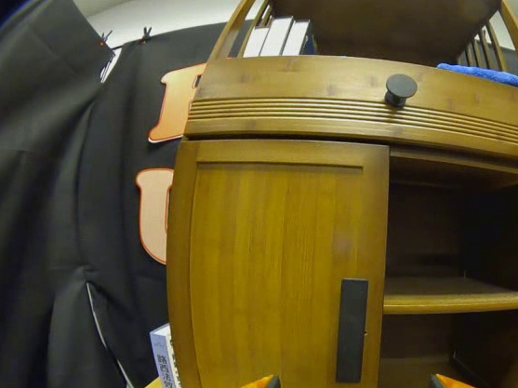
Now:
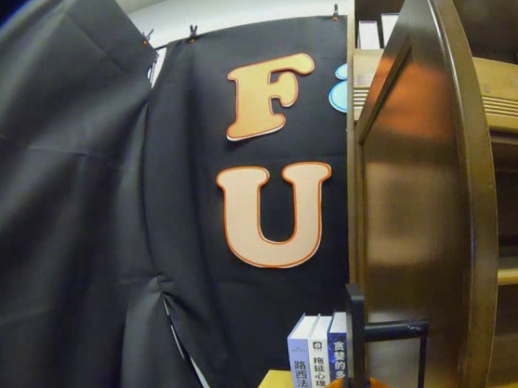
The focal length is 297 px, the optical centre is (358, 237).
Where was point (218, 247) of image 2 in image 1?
[135, 243]
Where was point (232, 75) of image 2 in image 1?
[164, 78]
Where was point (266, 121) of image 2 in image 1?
[182, 124]
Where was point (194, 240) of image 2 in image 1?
[117, 235]
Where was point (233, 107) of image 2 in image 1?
[159, 110]
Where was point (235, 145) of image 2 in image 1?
[155, 147]
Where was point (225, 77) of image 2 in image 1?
[159, 80]
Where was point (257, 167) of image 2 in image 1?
[168, 170]
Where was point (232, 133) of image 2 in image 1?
[152, 135]
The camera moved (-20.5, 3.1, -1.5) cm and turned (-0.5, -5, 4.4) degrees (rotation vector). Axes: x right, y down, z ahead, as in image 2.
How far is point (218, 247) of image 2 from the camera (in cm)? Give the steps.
Same point in image 1: (135, 243)
Lens distortion: too large to triangulate
Depth ~ 79.8 cm
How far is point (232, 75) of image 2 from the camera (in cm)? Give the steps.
Same point in image 1: (164, 78)
Lens distortion: too large to triangulate
Depth ~ 74.7 cm
